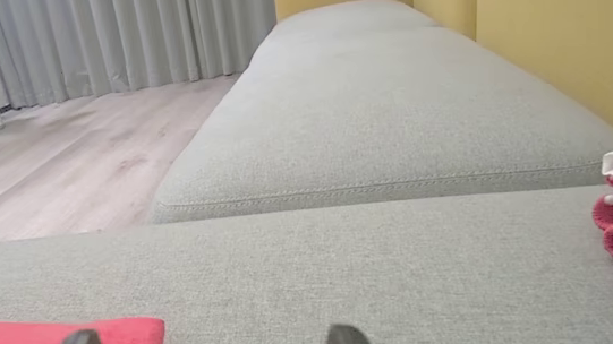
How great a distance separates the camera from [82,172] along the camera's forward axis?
210.9cm

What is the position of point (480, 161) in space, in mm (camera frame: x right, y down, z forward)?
(177, -7, 631)

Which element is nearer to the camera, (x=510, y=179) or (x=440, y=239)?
(x=440, y=239)

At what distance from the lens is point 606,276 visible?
12.40 inches

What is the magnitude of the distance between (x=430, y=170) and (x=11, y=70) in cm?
398.9

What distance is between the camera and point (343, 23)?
189.1 cm

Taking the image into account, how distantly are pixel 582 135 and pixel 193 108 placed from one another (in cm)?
247.0

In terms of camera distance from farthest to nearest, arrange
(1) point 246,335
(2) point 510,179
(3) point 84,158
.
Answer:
(3) point 84,158 > (2) point 510,179 > (1) point 246,335

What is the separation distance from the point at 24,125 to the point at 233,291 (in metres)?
3.392

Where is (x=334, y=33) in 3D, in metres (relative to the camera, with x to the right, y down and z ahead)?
(0.068, -0.369, 1.686)

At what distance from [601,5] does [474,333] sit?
0.687 m

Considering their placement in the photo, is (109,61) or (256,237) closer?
(256,237)

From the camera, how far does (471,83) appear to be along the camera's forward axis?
863mm

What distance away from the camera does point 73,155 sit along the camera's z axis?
2384 millimetres

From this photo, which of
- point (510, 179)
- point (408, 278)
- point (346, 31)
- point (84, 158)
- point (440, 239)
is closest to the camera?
point (408, 278)

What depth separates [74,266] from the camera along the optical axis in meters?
0.392

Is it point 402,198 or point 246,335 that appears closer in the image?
point 246,335

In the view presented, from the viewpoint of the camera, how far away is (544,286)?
307mm

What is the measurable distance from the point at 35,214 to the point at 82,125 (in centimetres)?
139.4

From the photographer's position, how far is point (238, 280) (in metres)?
0.338

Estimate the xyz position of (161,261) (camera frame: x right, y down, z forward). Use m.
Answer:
(-0.100, 0.061, 0.379)

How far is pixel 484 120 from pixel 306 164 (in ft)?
0.679

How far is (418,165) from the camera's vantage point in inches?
25.07
